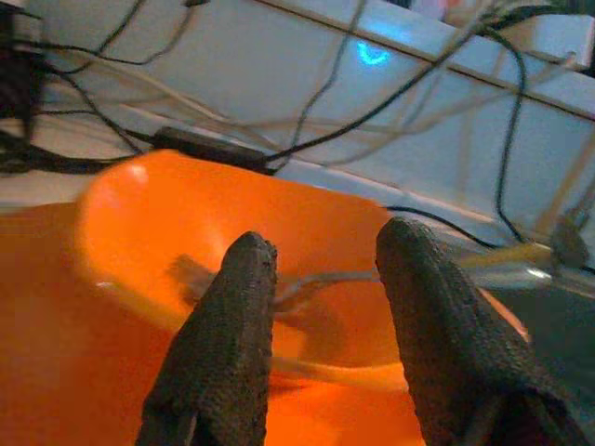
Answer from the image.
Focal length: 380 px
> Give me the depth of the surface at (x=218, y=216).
24 cm
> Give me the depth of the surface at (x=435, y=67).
41 cm
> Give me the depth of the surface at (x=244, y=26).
43 cm
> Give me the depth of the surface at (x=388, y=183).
51 cm
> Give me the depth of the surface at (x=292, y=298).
23 cm
